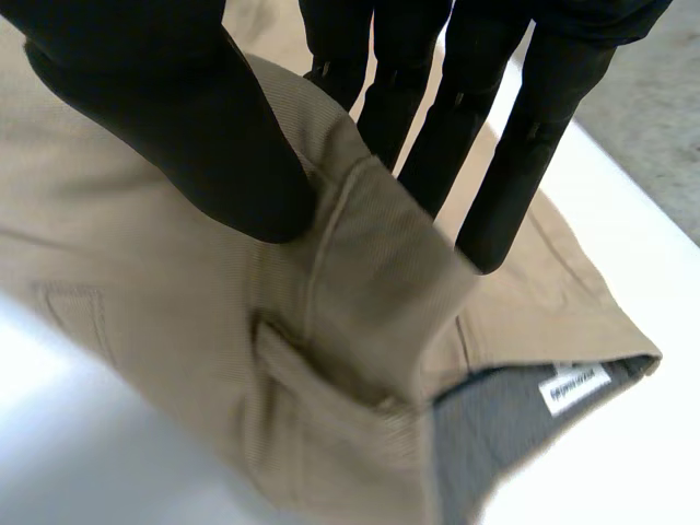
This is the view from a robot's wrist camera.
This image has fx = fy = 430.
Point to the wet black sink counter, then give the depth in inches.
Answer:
I can't see the wet black sink counter here.
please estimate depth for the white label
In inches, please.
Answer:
about 9.9 inches
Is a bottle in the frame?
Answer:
no
